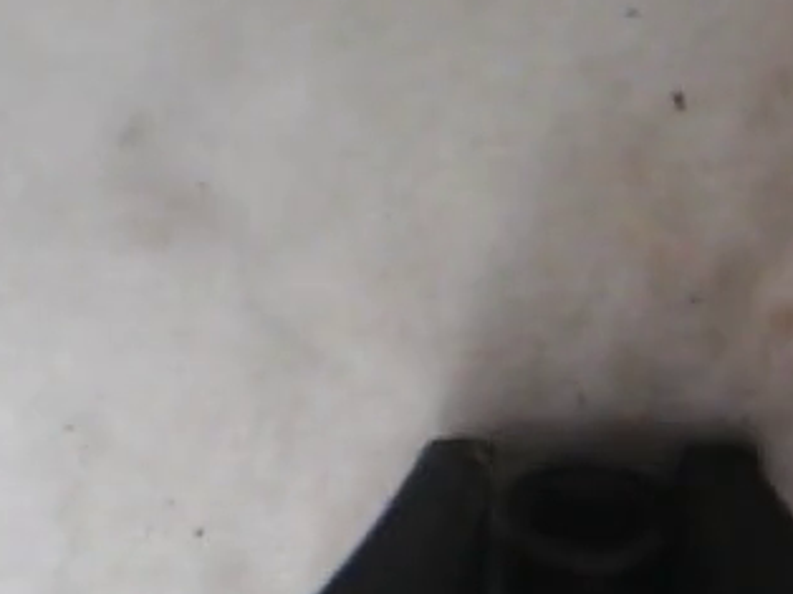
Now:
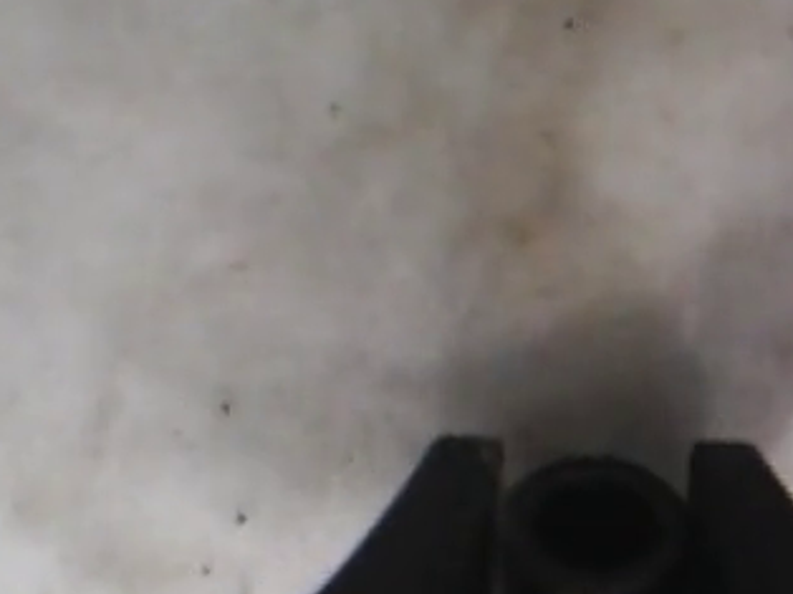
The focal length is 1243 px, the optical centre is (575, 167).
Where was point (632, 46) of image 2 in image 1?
out of view
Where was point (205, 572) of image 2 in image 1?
out of view
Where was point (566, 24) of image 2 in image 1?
out of view
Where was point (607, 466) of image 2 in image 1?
moved
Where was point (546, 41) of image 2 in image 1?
out of view
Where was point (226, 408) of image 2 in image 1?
out of view
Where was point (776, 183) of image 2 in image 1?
out of view
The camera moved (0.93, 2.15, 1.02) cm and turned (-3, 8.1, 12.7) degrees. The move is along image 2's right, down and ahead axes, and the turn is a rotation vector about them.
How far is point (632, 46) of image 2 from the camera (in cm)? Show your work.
Same point in image 1: out of view, so can't triangulate
Estimated depth ≈ 10.7 cm
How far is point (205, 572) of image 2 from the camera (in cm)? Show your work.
Same point in image 1: out of view, so can't triangulate
Estimated depth ≈ 13.2 cm
